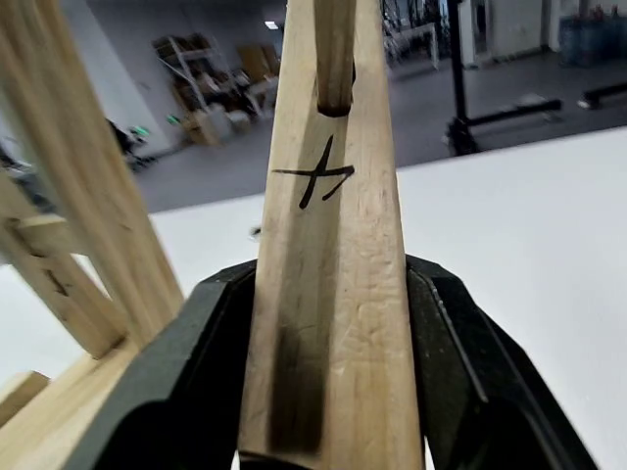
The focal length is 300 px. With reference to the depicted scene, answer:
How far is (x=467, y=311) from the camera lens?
0.210ft

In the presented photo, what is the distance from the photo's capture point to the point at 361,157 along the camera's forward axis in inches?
3.85

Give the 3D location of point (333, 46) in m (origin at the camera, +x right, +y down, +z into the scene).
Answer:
(0.002, -0.059, 0.086)

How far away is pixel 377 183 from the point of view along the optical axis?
0.308ft

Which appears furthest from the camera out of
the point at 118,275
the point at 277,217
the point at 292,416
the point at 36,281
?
the point at 36,281

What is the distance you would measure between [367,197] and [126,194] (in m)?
0.161

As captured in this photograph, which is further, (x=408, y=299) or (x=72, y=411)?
(x=72, y=411)

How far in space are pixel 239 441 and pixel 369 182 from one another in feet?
0.256

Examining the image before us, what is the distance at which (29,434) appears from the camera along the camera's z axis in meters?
0.203

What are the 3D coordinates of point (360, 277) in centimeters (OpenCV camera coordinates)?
(1.0, 0.8, 8.3)

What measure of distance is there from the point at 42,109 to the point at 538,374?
21.0cm

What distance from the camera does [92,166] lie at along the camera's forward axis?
16.1 cm

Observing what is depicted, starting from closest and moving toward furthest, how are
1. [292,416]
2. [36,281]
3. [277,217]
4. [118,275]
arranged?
1. [292,416]
2. [277,217]
3. [118,275]
4. [36,281]

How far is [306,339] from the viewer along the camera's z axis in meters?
0.077

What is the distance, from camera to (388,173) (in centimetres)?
9.4

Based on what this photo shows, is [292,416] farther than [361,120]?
No

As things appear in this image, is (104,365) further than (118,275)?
Yes

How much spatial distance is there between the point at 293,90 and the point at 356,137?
31 mm

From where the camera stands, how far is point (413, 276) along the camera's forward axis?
8.0cm

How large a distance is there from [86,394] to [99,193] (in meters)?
0.158

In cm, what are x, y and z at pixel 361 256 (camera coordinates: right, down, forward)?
(1.0, 0.2, 8.5)

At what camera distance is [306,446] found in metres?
0.068

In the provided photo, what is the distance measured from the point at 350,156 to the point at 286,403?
2.97 inches
